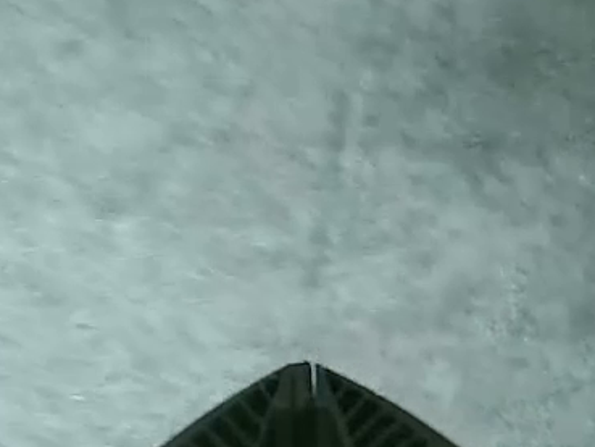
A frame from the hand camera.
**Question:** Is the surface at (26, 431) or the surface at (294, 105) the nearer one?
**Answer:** The surface at (294, 105)

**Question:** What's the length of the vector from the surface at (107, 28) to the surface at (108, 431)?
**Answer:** Approx. 128 millimetres

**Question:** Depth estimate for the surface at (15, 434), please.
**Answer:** Approx. 248 millimetres

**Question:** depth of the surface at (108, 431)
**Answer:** Approx. 245 millimetres

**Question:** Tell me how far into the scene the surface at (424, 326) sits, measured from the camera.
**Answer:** Approx. 225 millimetres

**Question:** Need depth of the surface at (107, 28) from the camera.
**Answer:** Approx. 216 millimetres

